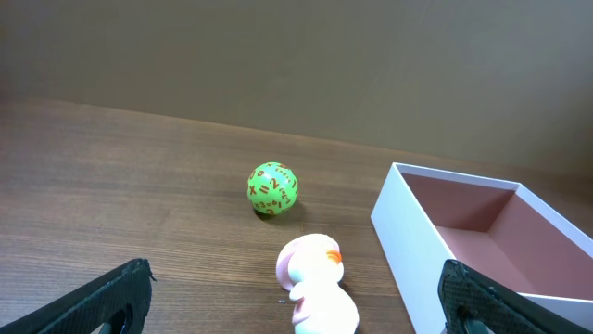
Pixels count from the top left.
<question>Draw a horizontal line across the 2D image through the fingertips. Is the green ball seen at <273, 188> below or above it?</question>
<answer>above</answer>
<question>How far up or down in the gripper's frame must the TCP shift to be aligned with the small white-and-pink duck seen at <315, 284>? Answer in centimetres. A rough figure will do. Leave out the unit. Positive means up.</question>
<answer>-13</answer>
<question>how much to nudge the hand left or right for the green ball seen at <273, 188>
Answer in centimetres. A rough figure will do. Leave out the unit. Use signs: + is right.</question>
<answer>-3</answer>
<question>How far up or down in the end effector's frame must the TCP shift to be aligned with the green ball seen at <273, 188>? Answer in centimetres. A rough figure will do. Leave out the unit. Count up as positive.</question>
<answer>-11</answer>
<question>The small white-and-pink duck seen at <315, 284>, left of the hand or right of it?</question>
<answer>right</answer>
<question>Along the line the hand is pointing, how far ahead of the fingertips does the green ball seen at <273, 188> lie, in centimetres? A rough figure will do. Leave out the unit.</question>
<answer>23</answer>
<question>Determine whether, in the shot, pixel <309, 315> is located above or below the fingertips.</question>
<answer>below</answer>
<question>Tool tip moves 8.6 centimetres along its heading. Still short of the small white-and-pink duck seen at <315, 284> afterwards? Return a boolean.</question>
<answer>true</answer>
